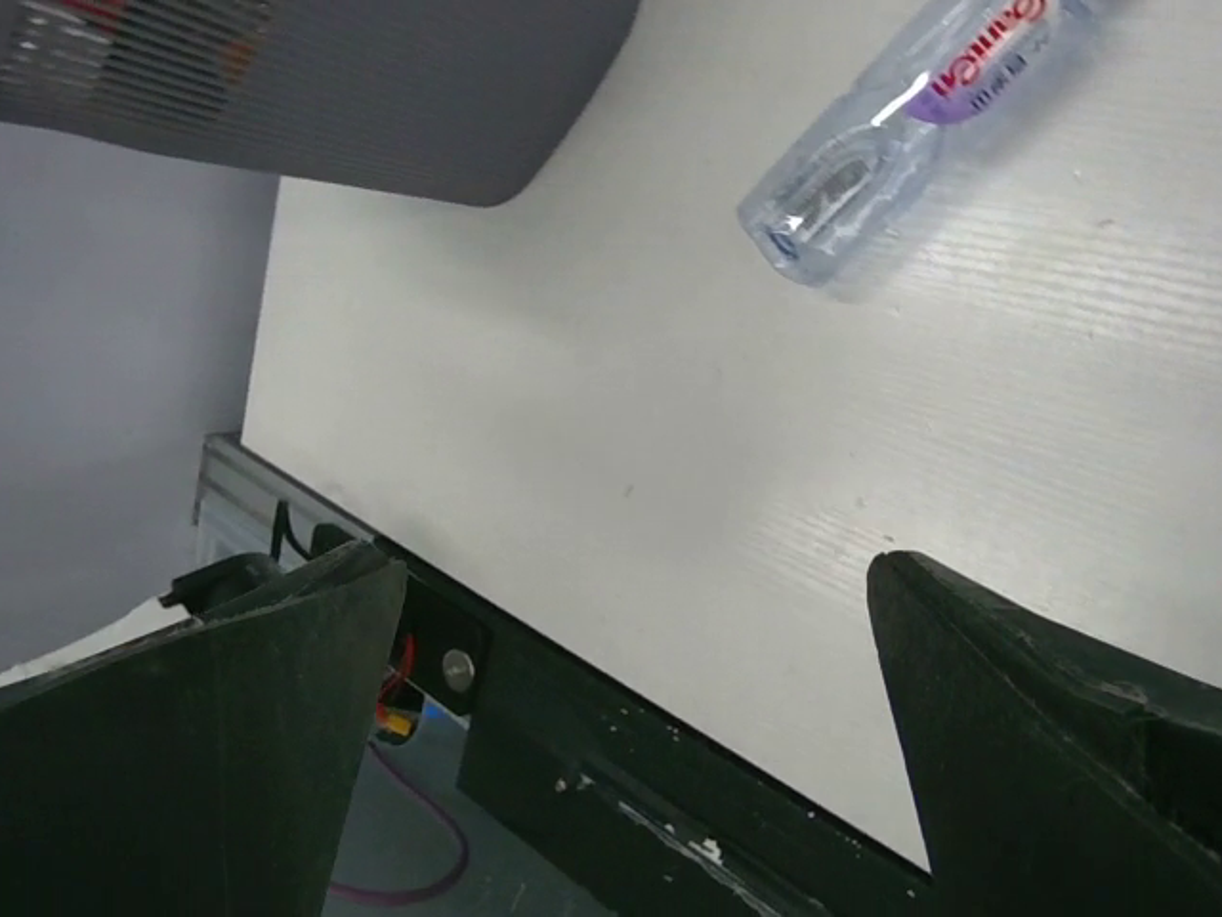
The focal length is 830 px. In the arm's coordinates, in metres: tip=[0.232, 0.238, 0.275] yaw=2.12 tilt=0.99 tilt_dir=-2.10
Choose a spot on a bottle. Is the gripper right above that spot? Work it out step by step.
Bottle: at (974, 48)
Going straight down, the gripper lands at: (989, 477)
Error right in the image: about 0.005 m
Error up in the image: about 0.168 m
Image right, in the arm's axes = (cos(yaw), sin(yaw)) = (cos(2.12), sin(2.12)) = (-0.522, 0.853)
Image up, in the arm's axes = (-sin(yaw), cos(yaw)) = (-0.853, -0.522)
Move = error right * image right + error up * image up = 0.005 * (-0.522, 0.853) + 0.168 * (-0.853, -0.522) = (-0.146, -0.083) m
Goal = tip + move = (0.232, 0.238) + (-0.146, -0.083) = (0.086, 0.155) m
Distance to move = sqrt((-0.146)^2 + (-0.083)^2) = 0.168 m
Lined up (within 0.02 m)? 0.168 >= 0.02, so no
